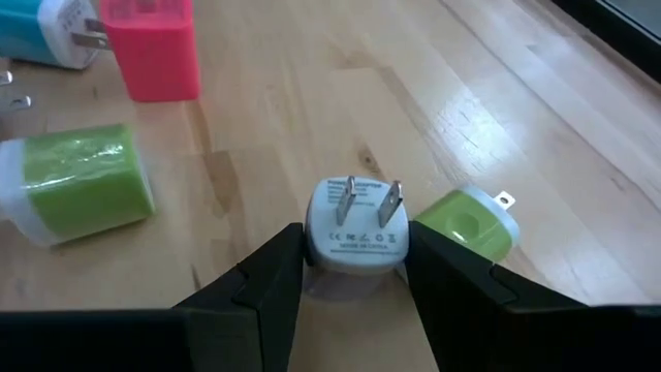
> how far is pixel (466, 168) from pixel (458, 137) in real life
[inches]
Roughly 0.8 inches.
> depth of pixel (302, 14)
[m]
It's roughly 0.225 metres from the lens.
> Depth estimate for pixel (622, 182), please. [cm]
18.7 centimetres, roughly.
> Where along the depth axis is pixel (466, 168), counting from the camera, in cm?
I'd estimate 17.0 centimetres.
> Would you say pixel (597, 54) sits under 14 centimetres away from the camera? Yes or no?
no
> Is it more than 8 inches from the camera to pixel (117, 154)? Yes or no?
no
